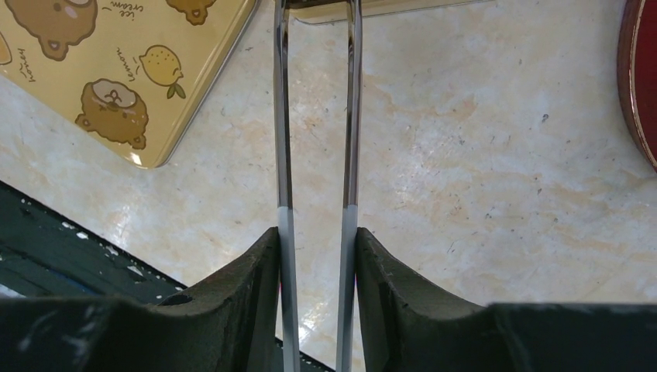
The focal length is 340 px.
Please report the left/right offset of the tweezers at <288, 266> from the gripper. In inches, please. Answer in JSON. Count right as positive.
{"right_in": -0.5}
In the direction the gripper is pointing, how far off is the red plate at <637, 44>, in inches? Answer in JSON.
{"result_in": 4.9}
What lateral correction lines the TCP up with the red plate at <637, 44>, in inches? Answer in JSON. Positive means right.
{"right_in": 7.9}
